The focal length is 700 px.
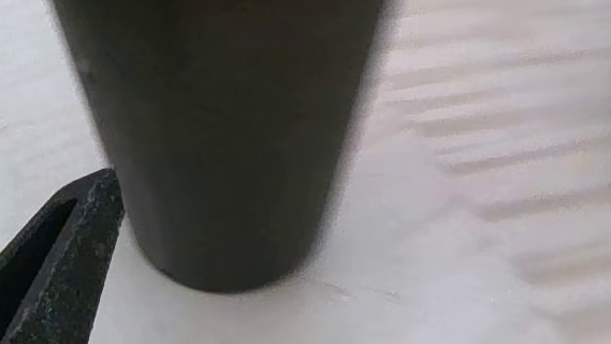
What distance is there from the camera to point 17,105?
0.23 metres

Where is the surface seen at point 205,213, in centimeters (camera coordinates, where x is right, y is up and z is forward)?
(-2.4, -1.0, 16.6)

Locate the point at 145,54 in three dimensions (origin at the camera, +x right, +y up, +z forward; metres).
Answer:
(-0.029, 0.021, 0.129)

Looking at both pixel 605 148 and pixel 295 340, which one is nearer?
pixel 295 340

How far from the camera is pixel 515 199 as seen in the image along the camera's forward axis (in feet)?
0.74

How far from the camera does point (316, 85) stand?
13.7 cm

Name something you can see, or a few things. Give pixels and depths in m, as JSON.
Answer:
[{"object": "cup", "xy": [212, 74], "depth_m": 0.130}]

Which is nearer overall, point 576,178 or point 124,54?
point 124,54

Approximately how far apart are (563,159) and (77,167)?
0.16m

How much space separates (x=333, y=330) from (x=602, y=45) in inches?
6.70

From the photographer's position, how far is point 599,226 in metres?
0.22

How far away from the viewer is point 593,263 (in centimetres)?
21.1

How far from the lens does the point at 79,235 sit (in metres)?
0.11

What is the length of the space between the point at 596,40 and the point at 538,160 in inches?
2.98

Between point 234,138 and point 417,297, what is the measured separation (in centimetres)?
8.3

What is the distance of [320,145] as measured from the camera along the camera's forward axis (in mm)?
156

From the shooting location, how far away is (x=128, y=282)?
0.20 metres

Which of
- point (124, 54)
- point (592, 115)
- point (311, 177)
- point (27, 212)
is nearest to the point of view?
point (124, 54)
